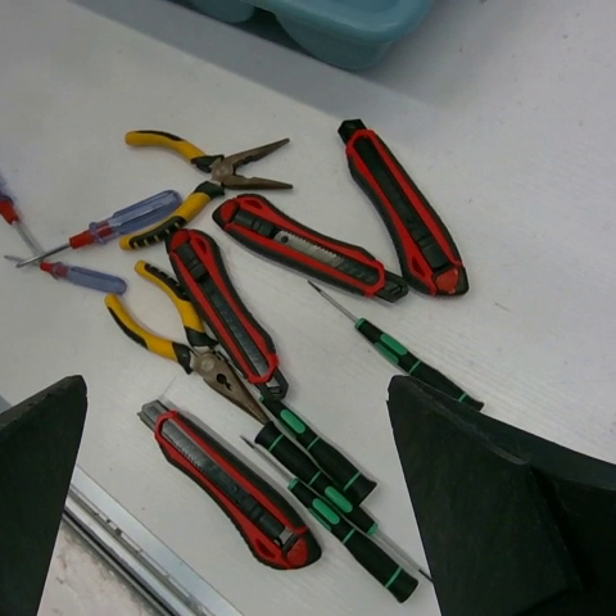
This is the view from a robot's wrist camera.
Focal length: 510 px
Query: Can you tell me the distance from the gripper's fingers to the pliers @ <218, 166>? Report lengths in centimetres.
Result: Roughly 29.9 cm.
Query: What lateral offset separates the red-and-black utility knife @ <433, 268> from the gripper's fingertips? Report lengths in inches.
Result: Probably 5.2 in right.
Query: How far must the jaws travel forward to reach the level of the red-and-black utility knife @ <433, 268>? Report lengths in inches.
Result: 6.5 in along the approach axis.
